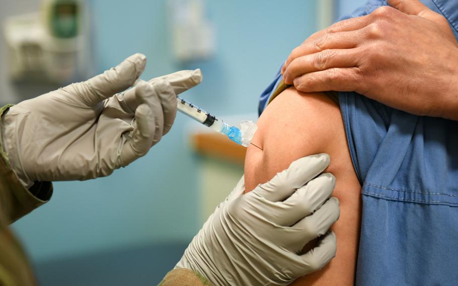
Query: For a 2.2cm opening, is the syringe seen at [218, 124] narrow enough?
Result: Yep.
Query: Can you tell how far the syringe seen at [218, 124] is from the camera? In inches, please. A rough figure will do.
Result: 24
